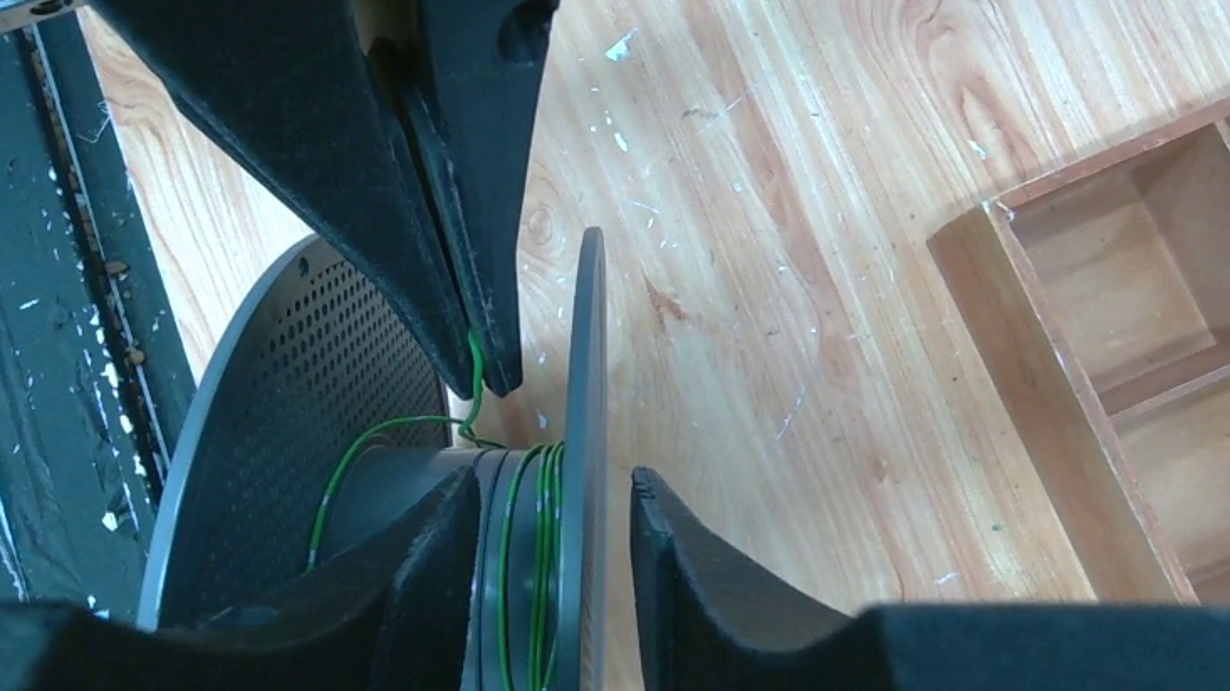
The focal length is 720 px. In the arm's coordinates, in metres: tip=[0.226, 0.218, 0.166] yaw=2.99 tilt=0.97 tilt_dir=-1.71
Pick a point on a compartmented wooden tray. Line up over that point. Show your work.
Compartmented wooden tray: at (1125, 269)
Going straight down, the gripper lands at: (582, 481)
Offset right in the picture ≈ 0.225 m
Offset up in the picture ≈ 0.087 m
Picture right, in the arm's axes = (cos(yaw), sin(yaw)) = (cos(2.99), sin(2.99)) = (-0.989, 0.151)
Picture up, in the arm's axes = (-sin(yaw), cos(yaw)) = (-0.151, -0.989)
Move = offset right · picture right + offset up · picture up = 0.225 · (-0.989, 0.151) + 0.087 · (-0.151, -0.989) = (-0.236, -0.052) m
Goal = tip + move = (0.226, 0.218) + (-0.236, -0.052) = (-0.010, 0.166) m
Length of the move = √((-0.236)² + (-0.052)²) = 0.242 m
Lined up to begin with (within 0.02 m)? 0.242 ≥ 0.02, so no
